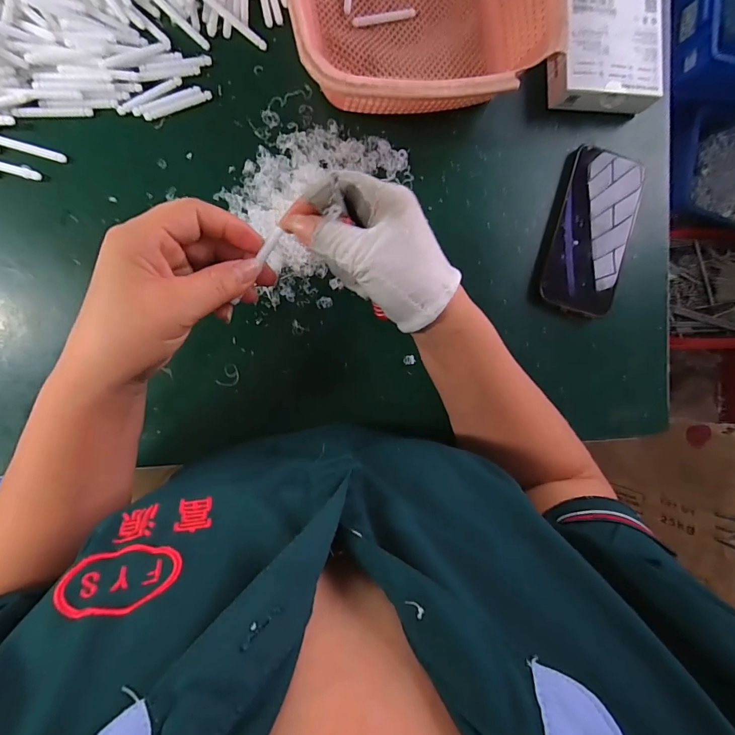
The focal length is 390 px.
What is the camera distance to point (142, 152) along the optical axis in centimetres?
33.4

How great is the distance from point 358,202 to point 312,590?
21.2 centimetres

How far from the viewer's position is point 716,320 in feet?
3.545

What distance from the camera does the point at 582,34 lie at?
0.349 metres

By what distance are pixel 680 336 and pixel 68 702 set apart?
4.529 ft

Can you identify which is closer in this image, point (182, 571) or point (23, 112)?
point (182, 571)

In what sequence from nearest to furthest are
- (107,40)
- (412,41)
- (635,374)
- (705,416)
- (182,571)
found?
1. (182,571)
2. (107,40)
3. (412,41)
4. (635,374)
5. (705,416)

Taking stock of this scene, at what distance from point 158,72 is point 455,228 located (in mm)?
288

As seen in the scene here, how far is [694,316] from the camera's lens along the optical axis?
3.588 feet

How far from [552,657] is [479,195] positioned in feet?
1.179

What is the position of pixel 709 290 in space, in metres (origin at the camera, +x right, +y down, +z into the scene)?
(0.891, -0.200, 1.020)

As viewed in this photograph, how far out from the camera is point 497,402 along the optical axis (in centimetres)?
29.8

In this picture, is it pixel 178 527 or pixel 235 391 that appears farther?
pixel 235 391

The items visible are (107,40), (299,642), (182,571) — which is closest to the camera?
(299,642)

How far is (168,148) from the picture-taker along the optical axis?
1.105 ft

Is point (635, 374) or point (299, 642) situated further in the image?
point (635, 374)

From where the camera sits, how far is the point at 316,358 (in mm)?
361

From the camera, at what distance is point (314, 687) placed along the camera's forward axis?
142 millimetres

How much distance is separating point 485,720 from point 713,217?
130.2cm

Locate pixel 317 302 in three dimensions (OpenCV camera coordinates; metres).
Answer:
(-0.046, -0.060, 0.358)

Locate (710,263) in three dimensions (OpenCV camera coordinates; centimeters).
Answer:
(90.3, -27.4, 103.1)

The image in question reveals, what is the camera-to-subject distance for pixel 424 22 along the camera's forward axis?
36.0cm

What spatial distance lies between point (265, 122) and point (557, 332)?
1.106 ft
